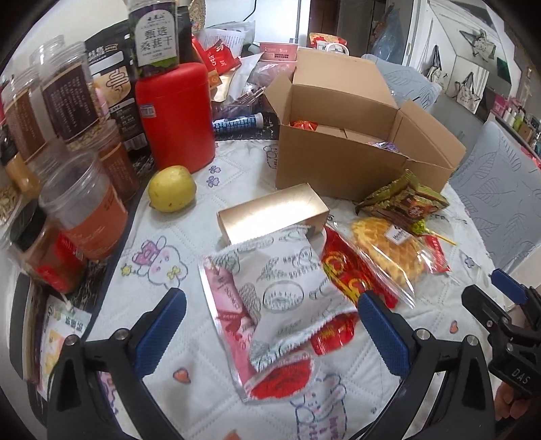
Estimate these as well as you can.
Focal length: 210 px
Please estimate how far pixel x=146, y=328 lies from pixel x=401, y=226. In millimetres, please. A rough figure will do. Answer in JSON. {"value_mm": 264}
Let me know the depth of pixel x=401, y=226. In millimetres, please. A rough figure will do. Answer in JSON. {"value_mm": 218}
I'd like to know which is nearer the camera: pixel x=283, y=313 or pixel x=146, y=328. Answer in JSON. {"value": "pixel x=146, y=328"}
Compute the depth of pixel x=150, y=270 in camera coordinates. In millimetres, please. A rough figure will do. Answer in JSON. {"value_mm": 188}
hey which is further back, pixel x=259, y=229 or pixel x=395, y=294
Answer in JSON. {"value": "pixel x=259, y=229"}
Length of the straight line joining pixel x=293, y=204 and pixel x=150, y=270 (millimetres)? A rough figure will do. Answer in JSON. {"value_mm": 161}
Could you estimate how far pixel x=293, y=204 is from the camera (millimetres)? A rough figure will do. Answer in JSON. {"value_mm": 198}
